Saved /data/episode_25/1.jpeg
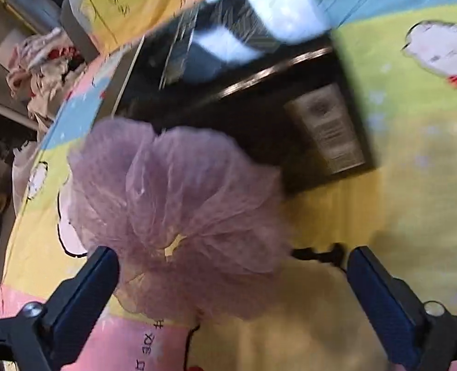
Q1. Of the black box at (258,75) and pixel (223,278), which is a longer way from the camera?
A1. pixel (223,278)

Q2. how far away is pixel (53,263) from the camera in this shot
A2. 28 cm

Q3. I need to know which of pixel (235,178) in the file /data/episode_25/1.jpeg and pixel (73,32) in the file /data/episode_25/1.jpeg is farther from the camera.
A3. pixel (73,32) in the file /data/episode_25/1.jpeg

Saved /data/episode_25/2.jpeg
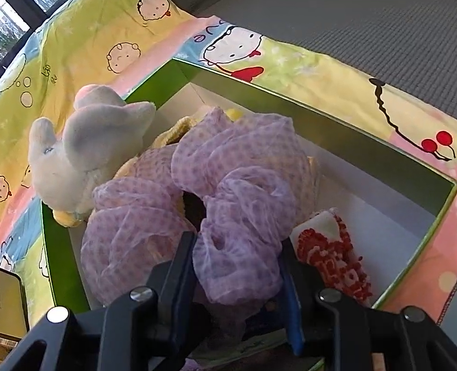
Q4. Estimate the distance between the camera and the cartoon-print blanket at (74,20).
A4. 46 cm

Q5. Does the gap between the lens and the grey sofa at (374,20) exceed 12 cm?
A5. yes

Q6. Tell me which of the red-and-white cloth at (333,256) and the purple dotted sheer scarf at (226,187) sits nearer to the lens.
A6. the purple dotted sheer scarf

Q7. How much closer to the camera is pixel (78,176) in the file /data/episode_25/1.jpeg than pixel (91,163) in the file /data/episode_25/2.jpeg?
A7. 6 cm

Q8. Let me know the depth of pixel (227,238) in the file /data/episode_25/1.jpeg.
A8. 11 cm

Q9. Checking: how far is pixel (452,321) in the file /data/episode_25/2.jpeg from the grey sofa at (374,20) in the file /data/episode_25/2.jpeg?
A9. 34 cm

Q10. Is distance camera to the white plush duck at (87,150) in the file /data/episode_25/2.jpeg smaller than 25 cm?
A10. yes

